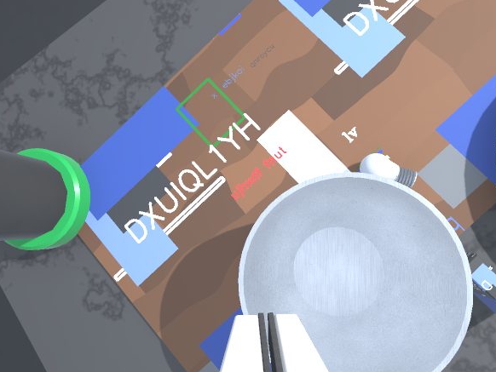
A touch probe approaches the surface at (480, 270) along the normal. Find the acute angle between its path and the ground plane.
90°
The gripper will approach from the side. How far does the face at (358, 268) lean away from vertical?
90°
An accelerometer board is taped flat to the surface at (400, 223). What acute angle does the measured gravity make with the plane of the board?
28°
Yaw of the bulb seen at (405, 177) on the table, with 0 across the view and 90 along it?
19°
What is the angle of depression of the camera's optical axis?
81°
